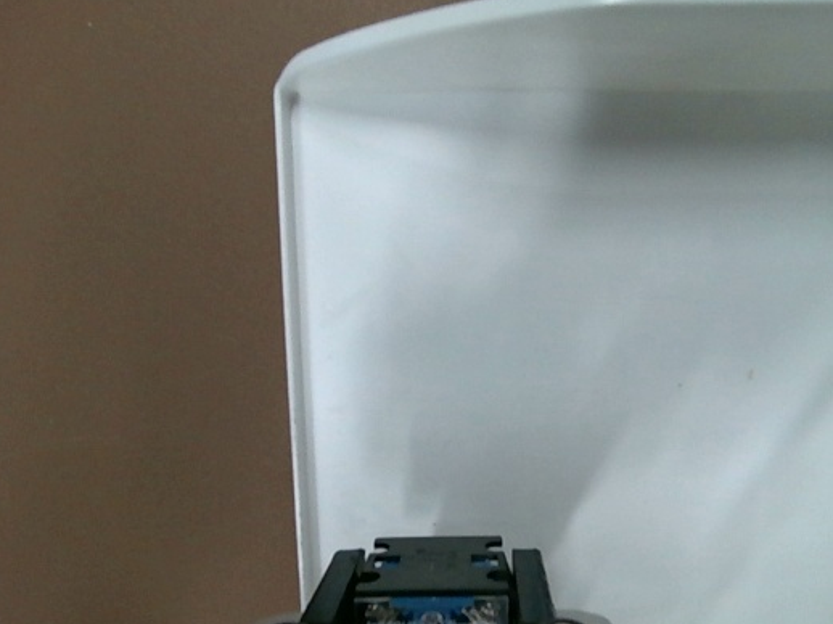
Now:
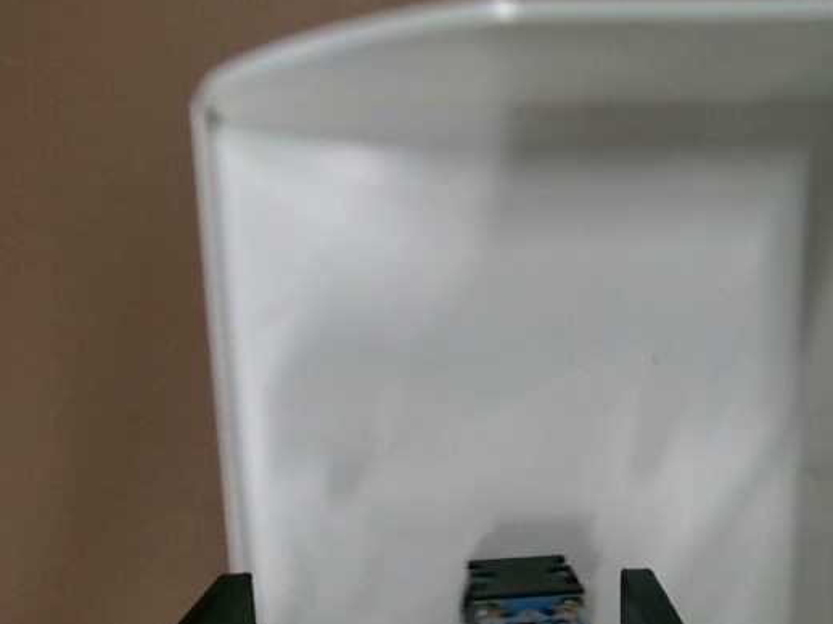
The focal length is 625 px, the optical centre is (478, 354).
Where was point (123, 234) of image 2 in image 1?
[198, 206]
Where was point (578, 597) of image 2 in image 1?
moved
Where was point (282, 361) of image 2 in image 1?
[354, 354]
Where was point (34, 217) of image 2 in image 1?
[114, 187]
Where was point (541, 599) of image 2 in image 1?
moved
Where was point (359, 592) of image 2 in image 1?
hidden
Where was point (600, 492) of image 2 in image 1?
[678, 509]
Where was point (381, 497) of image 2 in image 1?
[449, 498]
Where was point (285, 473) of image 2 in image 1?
[353, 468]
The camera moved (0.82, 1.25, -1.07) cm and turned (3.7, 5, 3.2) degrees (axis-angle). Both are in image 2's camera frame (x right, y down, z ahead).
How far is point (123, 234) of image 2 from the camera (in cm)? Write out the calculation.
In image 1: (198, 206)
Lens distortion: small
Corrected for the turn = (198, 206) rotated by (-3.7, -5, -3.2) degrees = (127, 260)
Parallax in y = 260 - 234 = 26 px
Pixels from centre = 260 - 354 = -94 px
Depth = (focal length * move down - pixels from centre * move ahead) / parallax = (625 * 1.25 - (-94) * (-1.07)) / 26 = (781.25 - 100.58) / 26 = 680.67 / 26 = 26.2 cm
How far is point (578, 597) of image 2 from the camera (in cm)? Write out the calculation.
In image 1: it moved, so can't triangulate
Depth ≈ 18.5 cm
